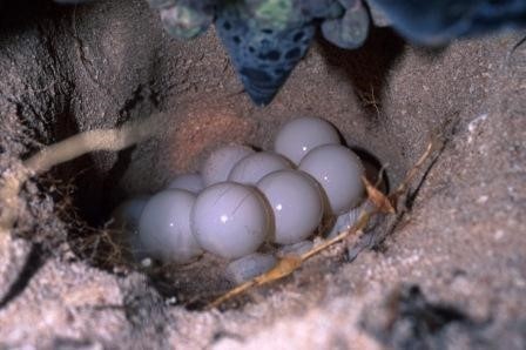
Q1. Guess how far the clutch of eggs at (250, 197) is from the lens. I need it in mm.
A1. about 561 millimeters

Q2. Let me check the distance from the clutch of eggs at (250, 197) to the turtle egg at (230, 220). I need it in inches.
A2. about 0.7 inches

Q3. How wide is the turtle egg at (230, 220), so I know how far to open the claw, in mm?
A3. about 45 millimeters

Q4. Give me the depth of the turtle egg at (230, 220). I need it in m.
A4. about 0.556 meters

